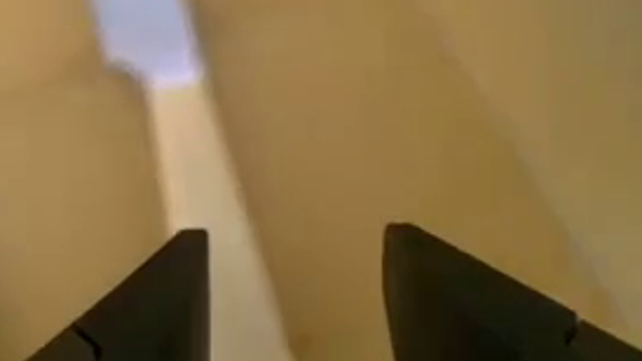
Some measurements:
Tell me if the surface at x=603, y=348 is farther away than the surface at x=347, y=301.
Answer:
No.
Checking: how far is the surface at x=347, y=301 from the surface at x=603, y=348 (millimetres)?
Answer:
64 millimetres or so.
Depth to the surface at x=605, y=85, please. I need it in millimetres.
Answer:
It's 141 millimetres away.
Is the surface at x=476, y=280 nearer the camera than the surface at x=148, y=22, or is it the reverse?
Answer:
The surface at x=476, y=280 is nearer the lens.
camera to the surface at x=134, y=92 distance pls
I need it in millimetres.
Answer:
Depth: 130 millimetres.
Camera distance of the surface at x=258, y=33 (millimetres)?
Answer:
Depth: 133 millimetres.
